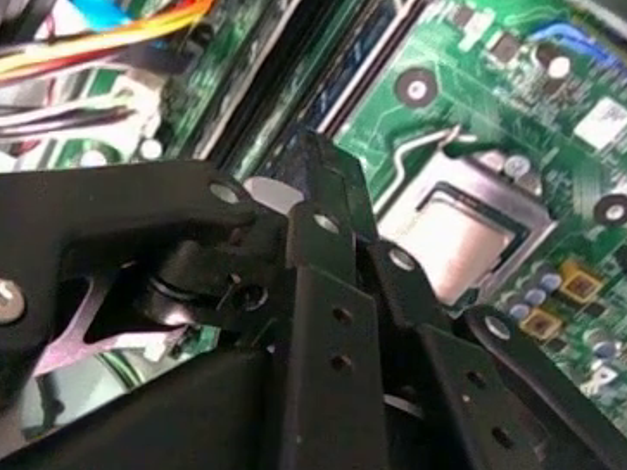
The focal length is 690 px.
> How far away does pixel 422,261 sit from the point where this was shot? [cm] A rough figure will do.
22
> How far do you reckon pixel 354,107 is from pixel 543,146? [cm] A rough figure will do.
6
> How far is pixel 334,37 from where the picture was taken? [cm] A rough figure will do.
18
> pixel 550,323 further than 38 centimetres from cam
no
